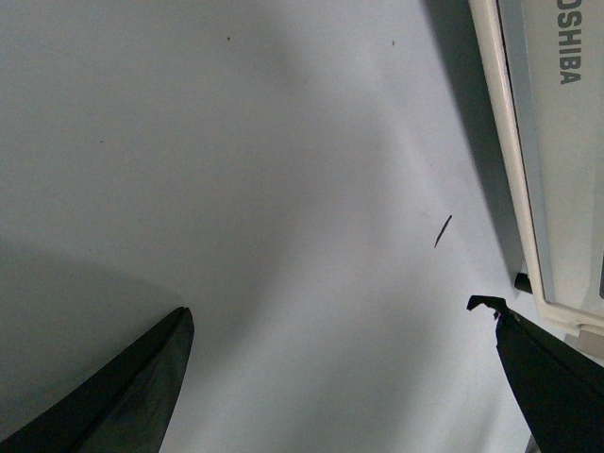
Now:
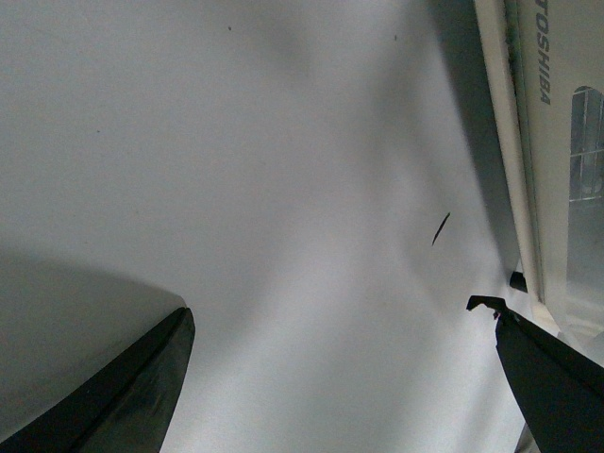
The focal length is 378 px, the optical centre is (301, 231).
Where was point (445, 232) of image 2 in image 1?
[447, 234]
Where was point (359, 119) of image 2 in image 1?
[358, 123]
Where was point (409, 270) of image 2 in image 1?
[410, 272]
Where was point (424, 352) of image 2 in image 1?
[427, 354]
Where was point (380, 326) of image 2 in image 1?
[382, 328]
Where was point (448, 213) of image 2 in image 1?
[450, 216]
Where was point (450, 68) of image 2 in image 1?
[450, 71]
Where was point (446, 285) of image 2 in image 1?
[449, 287]
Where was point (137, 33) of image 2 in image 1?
[136, 43]
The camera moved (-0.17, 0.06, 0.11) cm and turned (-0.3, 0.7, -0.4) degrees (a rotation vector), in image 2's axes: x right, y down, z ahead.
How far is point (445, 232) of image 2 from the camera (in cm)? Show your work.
In image 1: (447, 234)
Lens distortion: small
With the camera's turn undone = (447, 234) rotated by (0.3, -0.7, 0.4) degrees = (442, 233)
Shift in x = 442 - 445 = -3 px, too small to triangulate
Depth ≈ 20.7 cm
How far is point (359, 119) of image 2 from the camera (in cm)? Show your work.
In image 1: (358, 123)
Lens distortion: small
With the camera's turn undone = (358, 123) rotated by (0.3, -0.7, 0.4) degrees = (354, 121)
Shift in x = 354 - 359 = -5 px, too small to triangulate
Depth ≈ 13.2 cm
